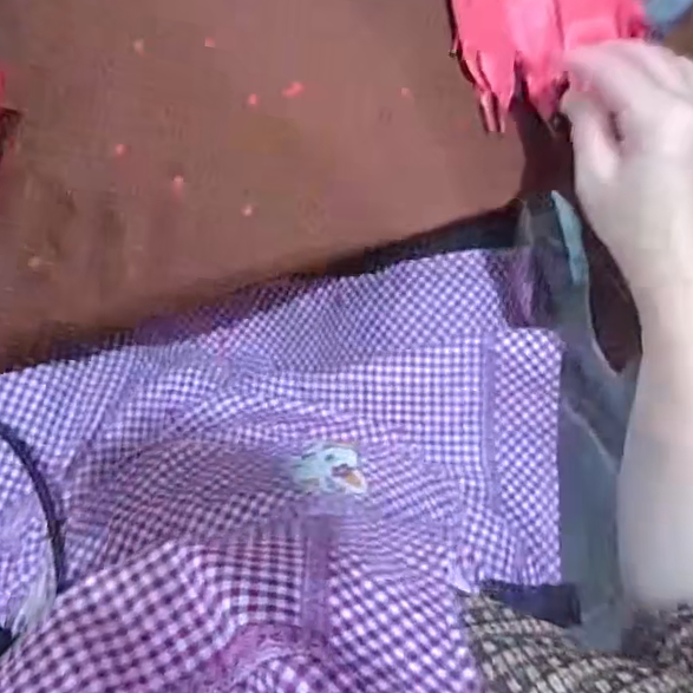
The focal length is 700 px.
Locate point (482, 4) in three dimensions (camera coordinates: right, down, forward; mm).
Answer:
(81, -207, 407)

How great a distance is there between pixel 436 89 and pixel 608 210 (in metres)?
0.14

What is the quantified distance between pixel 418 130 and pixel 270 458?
0.21 m

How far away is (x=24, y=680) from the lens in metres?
0.25

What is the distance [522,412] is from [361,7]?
0.27 m

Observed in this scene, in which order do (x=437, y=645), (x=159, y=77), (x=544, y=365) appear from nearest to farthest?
1. (x=437, y=645)
2. (x=159, y=77)
3. (x=544, y=365)

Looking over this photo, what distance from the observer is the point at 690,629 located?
34.2cm

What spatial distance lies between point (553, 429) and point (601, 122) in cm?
19.8

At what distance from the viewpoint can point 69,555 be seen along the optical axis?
38.7 centimetres

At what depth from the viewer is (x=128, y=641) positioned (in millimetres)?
260

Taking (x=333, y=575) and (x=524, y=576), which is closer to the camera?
(x=333, y=575)

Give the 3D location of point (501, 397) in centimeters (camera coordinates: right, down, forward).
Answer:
(9.9, 3.0, 45.7)

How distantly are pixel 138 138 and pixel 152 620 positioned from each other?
0.26 meters

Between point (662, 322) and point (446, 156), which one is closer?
point (662, 322)

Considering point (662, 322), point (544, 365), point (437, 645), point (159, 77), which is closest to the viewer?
point (437, 645)

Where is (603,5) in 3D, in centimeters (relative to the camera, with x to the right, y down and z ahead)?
(15.1, -20.2, 39.8)

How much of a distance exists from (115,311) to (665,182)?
301 millimetres

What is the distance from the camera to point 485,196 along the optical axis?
41.9 centimetres

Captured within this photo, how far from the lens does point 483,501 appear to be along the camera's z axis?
441 mm

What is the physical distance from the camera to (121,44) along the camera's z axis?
39.9cm

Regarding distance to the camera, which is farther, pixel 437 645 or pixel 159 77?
pixel 159 77

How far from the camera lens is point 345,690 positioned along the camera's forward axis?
0.21 meters

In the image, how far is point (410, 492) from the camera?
401 mm
